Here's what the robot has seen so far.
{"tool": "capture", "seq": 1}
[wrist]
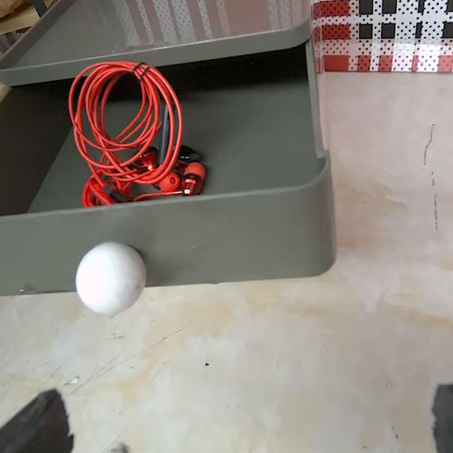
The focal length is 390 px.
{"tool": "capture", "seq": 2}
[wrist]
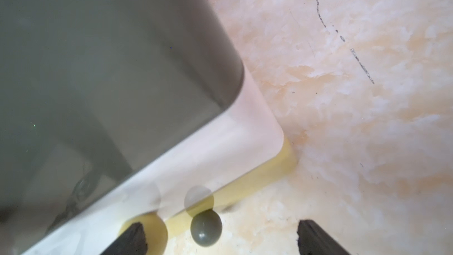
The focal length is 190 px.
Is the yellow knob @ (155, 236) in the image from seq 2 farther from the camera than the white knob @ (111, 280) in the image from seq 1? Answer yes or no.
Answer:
No.
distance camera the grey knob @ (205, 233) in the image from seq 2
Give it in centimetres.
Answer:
15.9cm.
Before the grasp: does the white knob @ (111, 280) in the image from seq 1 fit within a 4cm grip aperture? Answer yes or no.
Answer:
Yes.
